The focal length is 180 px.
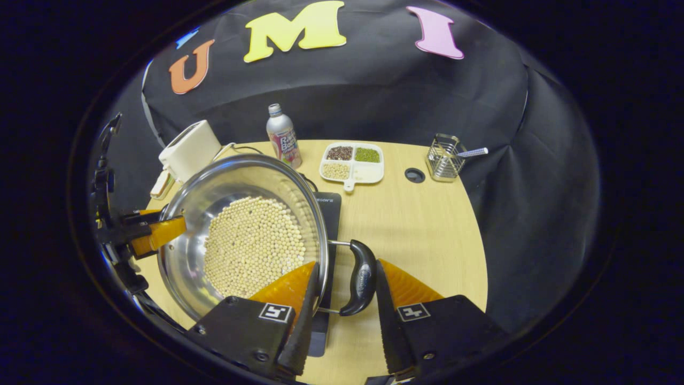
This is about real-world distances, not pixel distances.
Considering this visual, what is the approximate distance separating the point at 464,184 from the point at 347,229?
2.381 feet

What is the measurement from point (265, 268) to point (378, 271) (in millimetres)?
136

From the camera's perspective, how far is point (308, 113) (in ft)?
1.760

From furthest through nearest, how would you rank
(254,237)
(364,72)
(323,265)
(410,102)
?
(410,102) > (364,72) > (254,237) > (323,265)

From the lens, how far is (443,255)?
26.8 centimetres

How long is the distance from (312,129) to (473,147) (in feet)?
2.150

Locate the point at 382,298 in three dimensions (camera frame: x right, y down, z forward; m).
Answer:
(0.024, 0.069, 0.084)

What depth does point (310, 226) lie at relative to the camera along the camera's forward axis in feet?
0.575

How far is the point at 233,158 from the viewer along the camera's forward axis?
0.630ft

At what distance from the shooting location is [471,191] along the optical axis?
72.7 cm

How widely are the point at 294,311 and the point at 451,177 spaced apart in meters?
0.437

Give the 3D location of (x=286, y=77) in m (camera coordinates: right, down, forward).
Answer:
(-0.185, -0.441, 0.410)

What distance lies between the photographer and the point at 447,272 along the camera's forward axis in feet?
0.806

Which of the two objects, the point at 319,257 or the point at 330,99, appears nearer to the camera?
the point at 319,257

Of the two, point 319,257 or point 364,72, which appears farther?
point 364,72

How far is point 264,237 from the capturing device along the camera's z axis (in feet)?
0.671

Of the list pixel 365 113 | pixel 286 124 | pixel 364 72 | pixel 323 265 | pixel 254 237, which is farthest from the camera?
pixel 365 113

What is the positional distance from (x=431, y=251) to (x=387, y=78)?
0.541 metres

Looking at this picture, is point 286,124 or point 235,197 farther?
point 286,124

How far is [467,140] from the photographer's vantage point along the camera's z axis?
0.513 meters

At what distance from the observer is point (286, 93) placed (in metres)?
0.466

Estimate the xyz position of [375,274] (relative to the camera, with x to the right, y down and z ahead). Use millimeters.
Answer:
(27, 71, 124)

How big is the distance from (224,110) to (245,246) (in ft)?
2.175
